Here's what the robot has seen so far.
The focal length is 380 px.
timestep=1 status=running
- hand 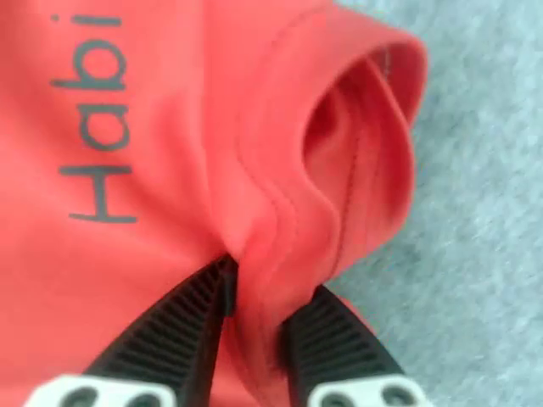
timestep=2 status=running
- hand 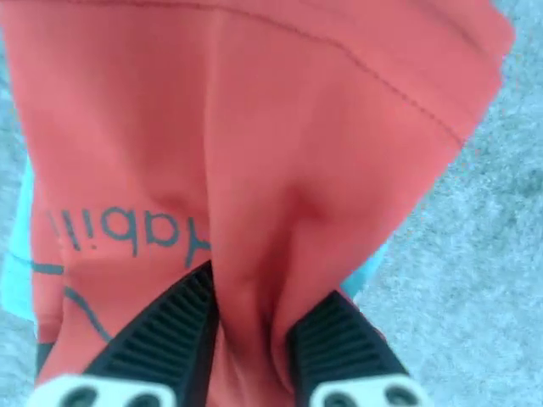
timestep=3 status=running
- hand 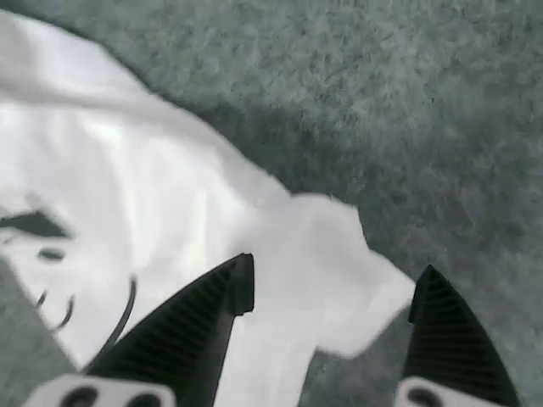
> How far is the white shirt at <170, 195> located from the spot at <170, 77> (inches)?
2.1 in
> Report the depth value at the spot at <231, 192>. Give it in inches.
7.0 in
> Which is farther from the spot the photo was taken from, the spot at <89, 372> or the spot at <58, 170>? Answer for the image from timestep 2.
the spot at <58, 170>
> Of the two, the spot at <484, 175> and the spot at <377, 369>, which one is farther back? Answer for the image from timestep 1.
the spot at <484, 175>
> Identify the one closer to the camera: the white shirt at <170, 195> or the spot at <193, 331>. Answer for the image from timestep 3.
the spot at <193, 331>
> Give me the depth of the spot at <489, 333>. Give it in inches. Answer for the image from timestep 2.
7.9 in
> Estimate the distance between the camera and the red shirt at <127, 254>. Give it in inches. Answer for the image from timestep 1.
5.0 in
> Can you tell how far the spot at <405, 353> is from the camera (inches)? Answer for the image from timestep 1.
6.7 in
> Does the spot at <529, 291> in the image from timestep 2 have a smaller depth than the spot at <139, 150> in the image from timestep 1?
no
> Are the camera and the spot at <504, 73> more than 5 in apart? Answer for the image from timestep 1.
yes
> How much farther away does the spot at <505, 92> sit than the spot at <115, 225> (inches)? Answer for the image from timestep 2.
1.1 in
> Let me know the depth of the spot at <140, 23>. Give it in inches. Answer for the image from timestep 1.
4.5 in
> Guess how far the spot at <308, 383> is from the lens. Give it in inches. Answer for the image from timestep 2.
3.2 in
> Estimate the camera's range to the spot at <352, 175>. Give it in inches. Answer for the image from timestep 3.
7.2 in
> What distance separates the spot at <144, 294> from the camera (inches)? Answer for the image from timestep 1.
5.2 in
